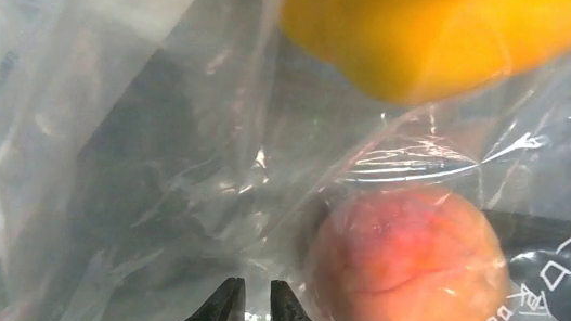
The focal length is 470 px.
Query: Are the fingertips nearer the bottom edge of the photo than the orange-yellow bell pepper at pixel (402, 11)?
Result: yes
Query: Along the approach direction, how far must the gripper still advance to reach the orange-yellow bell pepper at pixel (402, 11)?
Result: 5.0 centimeters
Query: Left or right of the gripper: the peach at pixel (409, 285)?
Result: right
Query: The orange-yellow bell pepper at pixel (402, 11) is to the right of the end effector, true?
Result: yes
